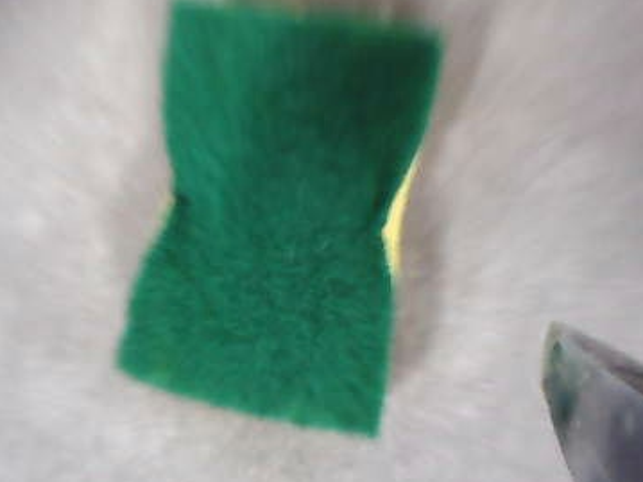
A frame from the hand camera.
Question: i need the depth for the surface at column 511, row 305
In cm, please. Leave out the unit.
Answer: 22.4

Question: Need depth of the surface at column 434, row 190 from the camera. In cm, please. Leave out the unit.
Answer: 22.4

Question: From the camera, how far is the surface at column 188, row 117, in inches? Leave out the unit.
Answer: 7.7

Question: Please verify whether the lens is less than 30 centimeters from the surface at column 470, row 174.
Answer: Yes.

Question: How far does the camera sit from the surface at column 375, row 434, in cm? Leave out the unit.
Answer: 19.9

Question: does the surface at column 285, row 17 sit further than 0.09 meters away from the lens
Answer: Yes.

